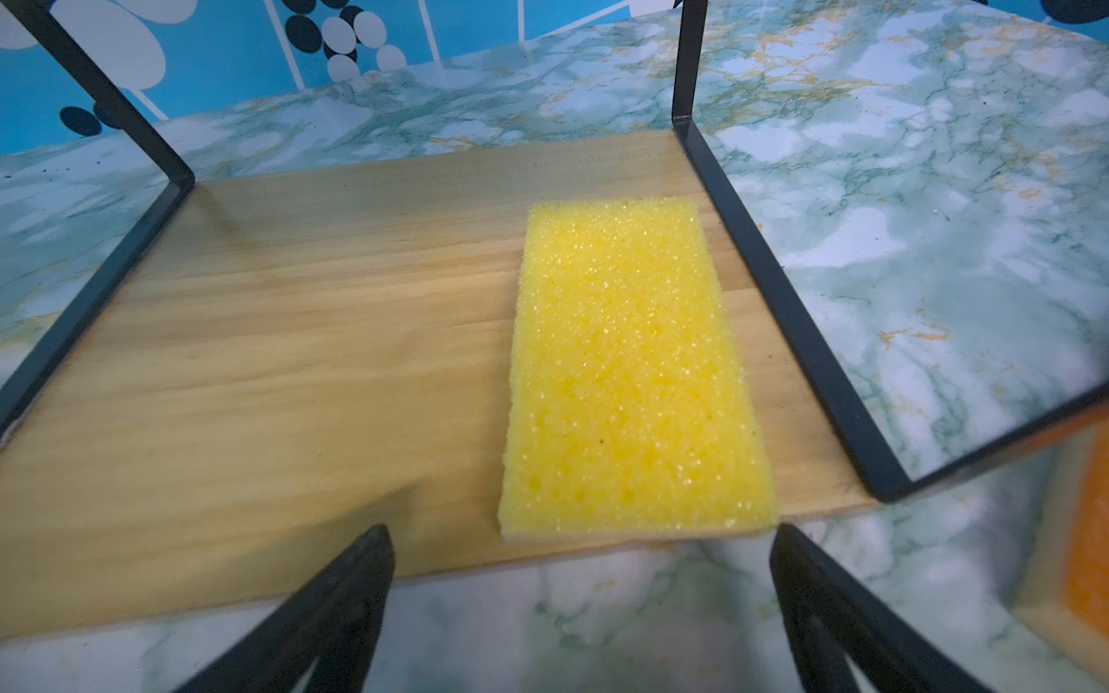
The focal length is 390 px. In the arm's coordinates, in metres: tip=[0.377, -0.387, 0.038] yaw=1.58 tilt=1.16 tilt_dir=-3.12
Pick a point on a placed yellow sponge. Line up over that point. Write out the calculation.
Placed yellow sponge: at (633, 453)
Spot straight below the gripper: (576, 546)
Gap right in the picture ~ 0.015 m
Gap up in the picture ~ 0.018 m
Picture right, in the arm's axes = (cos(yaw), sin(yaw)) = (cos(1.58), sin(1.58)) = (-0.009, 1.000)
Picture up, in the arm's axes = (-sin(yaw), cos(yaw)) = (-1.000, -0.009)
Move = gap right * picture right + gap up * picture up = 0.015 * (-0.009, 1.000) + 0.018 * (-1.000, -0.009) = (-0.018, 0.015) m
Goal = tip + move = (0.377, -0.387) + (-0.018, 0.015) = (0.359, -0.372) m
Length of the move = sqrt((-0.018)**2 + 0.015**2) = 0.023 m
Lined up to begin with (within 0.02 m)? 0.023 >= 0.02, so no
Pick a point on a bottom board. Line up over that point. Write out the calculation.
Bottom board: at (275, 402)
Spot straight below the gripper: (576, 546)
Gap right in the picture ~ -0.106 m
Gap up in the picture ~ 0.047 m
Picture right, in the arm's axes = (cos(yaw), sin(yaw)) = (cos(1.58), sin(1.58)) = (-0.009, 1.000)
Picture up, in the arm's axes = (-sin(yaw), cos(yaw)) = (-1.000, -0.009)
Move = gap right * picture right + gap up * picture up = -0.106 * (-0.009, 1.000) + 0.047 * (-1.000, -0.009) = (-0.046, -0.106) m
Goal = tip + move = (0.377, -0.387) + (-0.046, -0.106) = (0.331, -0.493) m
Length of the move = sqrt((-0.046)**2 + (-0.106)**2) = 0.116 m
Lined up to begin with (within 0.02 m)? 0.116 >= 0.02, so no
